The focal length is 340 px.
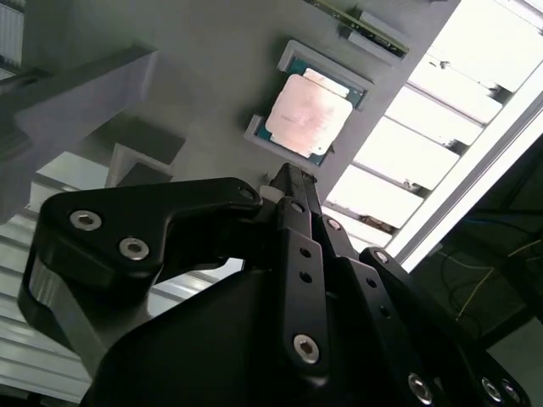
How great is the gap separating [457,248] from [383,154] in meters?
1.25

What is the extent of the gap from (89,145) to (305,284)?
217 mm

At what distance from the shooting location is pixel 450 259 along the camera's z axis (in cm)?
133.7

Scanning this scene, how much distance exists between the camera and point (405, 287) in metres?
0.10

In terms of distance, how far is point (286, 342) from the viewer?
0.06 metres

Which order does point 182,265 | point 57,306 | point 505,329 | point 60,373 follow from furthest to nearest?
point 505,329
point 60,373
point 182,265
point 57,306

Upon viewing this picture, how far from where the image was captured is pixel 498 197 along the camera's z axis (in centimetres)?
113.0

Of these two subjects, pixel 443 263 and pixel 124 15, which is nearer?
pixel 124 15

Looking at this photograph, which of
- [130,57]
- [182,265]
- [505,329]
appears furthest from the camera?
[505,329]

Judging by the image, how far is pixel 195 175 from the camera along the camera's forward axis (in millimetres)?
243

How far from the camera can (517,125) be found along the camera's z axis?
0.724 ft

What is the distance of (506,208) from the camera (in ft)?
3.77

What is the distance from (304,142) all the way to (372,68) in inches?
2.32

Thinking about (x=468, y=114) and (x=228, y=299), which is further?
(x=468, y=114)

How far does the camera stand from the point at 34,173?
10.6 centimetres

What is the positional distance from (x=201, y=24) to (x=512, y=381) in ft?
0.68

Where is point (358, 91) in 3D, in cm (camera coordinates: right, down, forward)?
(5.2, -6.4, 19.6)

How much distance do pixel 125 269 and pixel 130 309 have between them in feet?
0.04

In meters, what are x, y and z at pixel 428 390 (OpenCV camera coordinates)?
(0.031, 0.037, 0.064)

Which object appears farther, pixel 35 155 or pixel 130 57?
pixel 130 57

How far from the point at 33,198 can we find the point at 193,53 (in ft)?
0.59

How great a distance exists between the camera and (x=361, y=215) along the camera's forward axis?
0.27 m

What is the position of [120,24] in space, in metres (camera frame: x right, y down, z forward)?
(-0.087, -0.104, 0.193)
